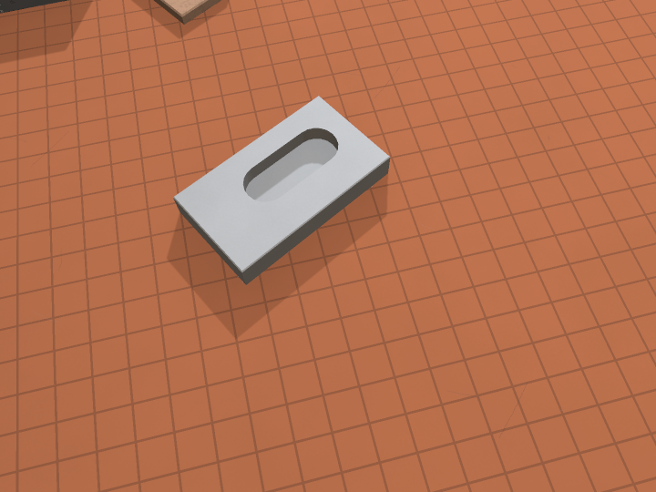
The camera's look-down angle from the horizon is 63 degrees.
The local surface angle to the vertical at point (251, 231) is 90 degrees.
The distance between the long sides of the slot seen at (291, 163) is 21 millimetres.
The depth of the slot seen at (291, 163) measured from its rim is 8 millimetres.
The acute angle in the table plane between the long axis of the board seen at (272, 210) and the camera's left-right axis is 42 degrees.
